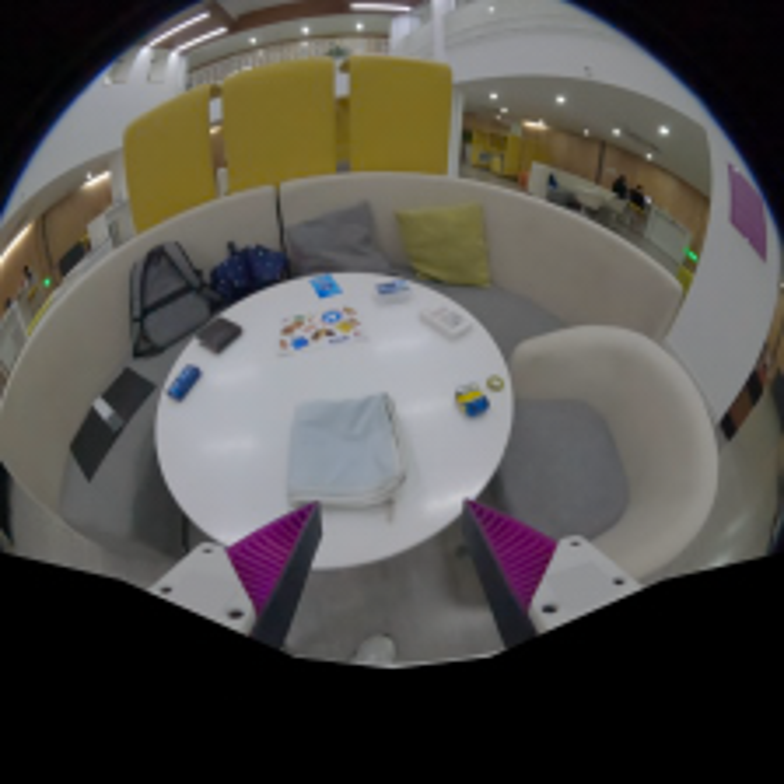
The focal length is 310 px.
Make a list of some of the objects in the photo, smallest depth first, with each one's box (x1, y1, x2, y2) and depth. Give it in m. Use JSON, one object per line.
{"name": "light blue folded cloth", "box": [287, 396, 406, 508], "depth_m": 0.507}
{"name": "blue can", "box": [168, 364, 203, 402], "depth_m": 0.608}
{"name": "black wallet", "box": [196, 318, 242, 354], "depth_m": 0.694}
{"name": "gray pillow", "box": [486, 399, 630, 539], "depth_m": 0.708}
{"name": "sticker sheet", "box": [276, 304, 368, 357], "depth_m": 0.728}
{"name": "white box", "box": [420, 304, 472, 336], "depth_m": 0.729}
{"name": "blue packet", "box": [312, 273, 343, 298], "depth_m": 0.869}
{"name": "gray backpack", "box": [130, 242, 220, 357], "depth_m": 1.028}
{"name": "gray pillow", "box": [287, 203, 392, 276], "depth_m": 1.264}
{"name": "yellow-green pillow", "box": [396, 203, 490, 287], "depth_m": 1.283}

